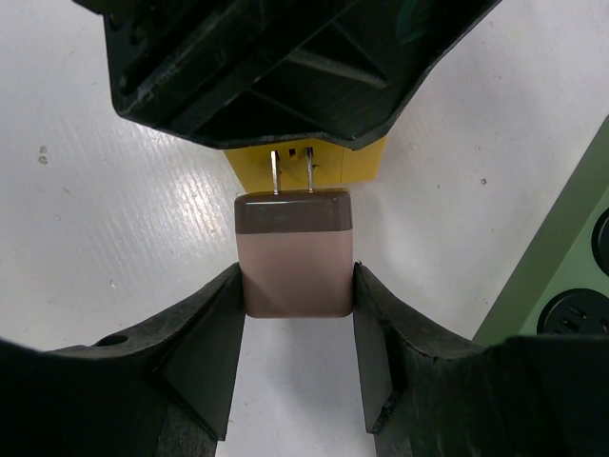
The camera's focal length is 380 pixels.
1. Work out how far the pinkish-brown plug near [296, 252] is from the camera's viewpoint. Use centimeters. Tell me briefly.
12.9cm.
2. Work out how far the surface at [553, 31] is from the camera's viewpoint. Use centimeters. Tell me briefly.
18.4cm.
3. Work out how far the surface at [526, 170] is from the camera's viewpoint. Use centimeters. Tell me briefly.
18.7cm.
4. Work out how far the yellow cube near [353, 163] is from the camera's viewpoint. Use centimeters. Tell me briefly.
14.6cm.
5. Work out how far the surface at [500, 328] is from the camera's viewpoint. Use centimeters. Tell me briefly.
17.4cm.
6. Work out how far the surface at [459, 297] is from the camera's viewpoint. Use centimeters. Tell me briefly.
18.9cm.
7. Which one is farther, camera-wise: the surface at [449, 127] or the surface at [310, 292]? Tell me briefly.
The surface at [449, 127] is further away.
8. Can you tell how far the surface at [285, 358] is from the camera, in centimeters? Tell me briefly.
The depth is 19.1cm.
